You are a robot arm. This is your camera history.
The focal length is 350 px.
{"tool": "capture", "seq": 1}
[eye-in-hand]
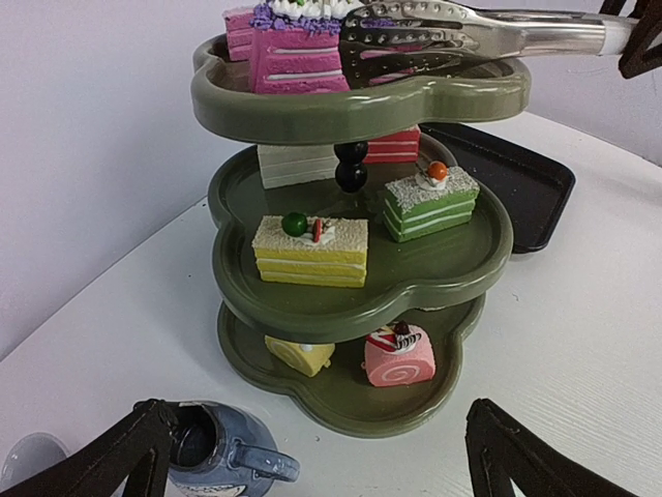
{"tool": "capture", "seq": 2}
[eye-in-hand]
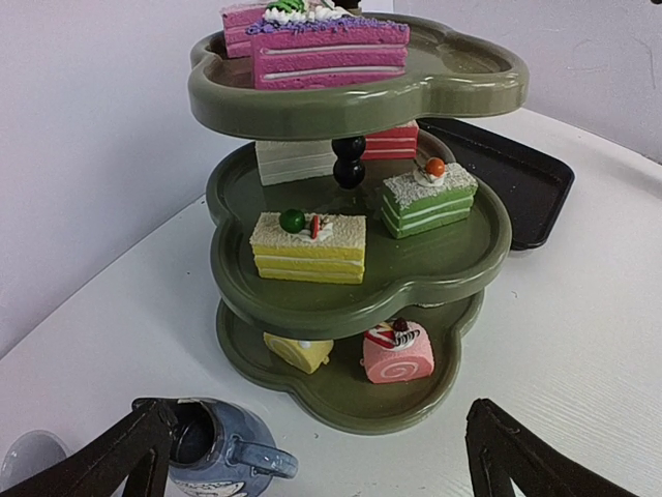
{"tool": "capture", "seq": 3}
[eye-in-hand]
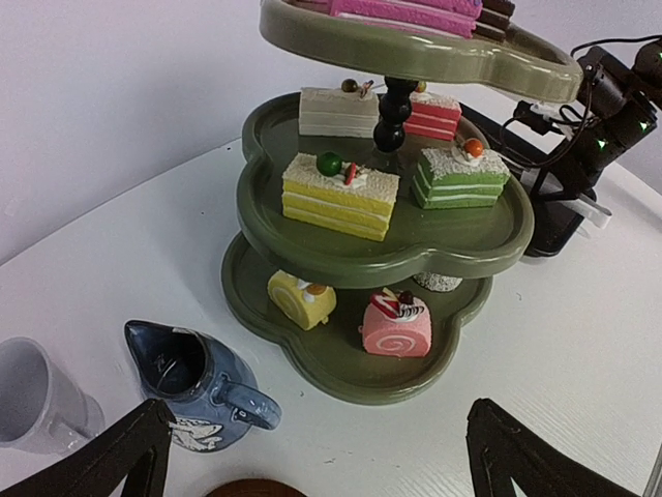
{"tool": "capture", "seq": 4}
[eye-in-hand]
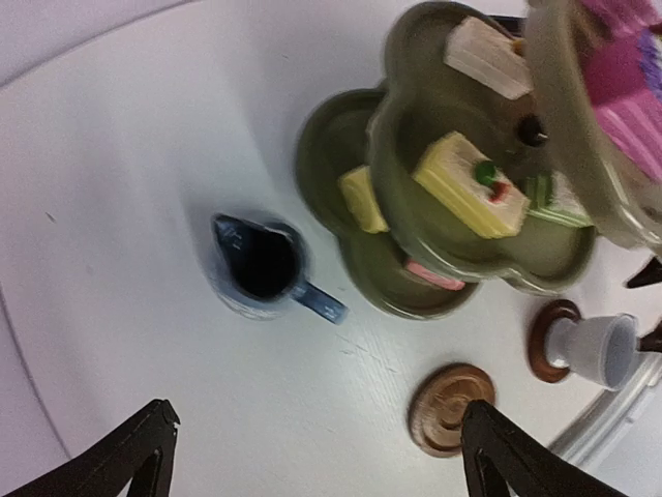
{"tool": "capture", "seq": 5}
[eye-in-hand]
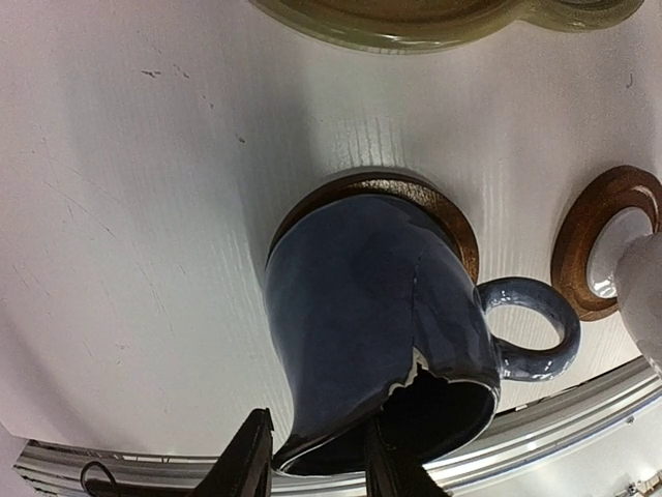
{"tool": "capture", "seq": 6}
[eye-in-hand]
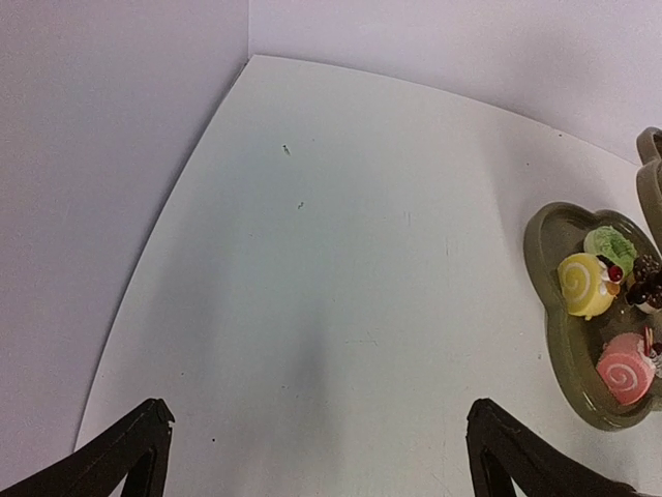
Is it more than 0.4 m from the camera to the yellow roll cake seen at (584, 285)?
no
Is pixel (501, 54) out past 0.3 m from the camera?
yes
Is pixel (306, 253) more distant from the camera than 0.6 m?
no
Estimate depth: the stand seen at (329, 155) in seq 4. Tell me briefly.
Looks like 0.336 m.
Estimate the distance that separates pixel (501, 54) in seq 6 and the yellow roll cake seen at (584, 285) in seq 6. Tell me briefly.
About 0.341 m.
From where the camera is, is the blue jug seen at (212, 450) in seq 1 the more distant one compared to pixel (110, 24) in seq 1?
no
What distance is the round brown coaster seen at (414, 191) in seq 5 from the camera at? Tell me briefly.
Somewhere near 0.156 m.
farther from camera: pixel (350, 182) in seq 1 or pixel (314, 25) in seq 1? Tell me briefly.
I think pixel (350, 182) in seq 1.
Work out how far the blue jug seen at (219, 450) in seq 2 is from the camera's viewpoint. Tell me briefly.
It's about 0.195 m away.
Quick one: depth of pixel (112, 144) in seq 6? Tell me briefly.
About 0.203 m.
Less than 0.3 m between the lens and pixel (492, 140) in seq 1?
no
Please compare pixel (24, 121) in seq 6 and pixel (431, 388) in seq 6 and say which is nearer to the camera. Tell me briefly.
Pixel (24, 121) in seq 6 is closer.
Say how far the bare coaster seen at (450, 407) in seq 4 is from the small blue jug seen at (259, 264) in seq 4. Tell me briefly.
0.257 m
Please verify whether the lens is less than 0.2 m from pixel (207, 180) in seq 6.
no
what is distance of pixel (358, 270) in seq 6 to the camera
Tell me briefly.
Looks like 0.277 m.
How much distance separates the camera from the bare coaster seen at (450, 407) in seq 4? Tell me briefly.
Approximately 0.333 m.
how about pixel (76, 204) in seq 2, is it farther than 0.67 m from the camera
no
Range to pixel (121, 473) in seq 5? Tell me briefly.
It's roughly 0.256 m from the lens.
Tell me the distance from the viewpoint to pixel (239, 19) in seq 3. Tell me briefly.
About 0.427 m.
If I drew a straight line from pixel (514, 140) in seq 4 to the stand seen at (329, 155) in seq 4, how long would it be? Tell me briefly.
approx 0.175 m
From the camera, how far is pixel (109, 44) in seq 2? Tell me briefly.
0.335 m.
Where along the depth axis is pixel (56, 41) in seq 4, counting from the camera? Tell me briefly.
Looks like 0.290 m.
